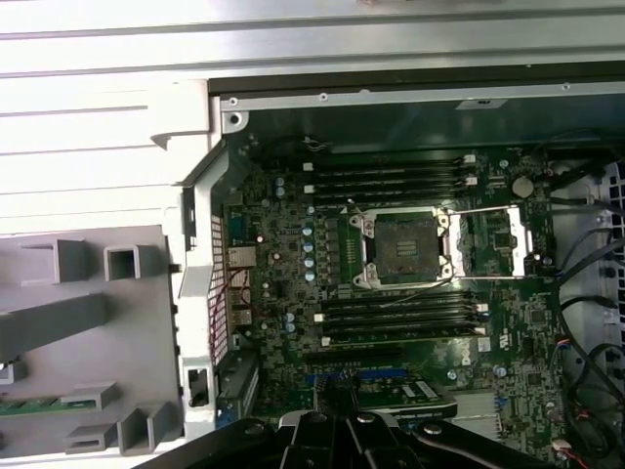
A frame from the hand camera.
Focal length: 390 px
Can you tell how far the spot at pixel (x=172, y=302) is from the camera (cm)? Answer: 37.5 cm.
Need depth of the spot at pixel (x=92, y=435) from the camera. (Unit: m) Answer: 0.343 m.
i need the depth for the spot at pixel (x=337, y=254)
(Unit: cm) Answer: 35.4 cm.
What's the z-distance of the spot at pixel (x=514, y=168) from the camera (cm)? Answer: 36.7 cm.
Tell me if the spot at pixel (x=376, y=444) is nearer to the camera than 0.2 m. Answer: Yep.
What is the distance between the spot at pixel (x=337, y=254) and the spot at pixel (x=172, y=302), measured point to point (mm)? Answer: 167 mm.
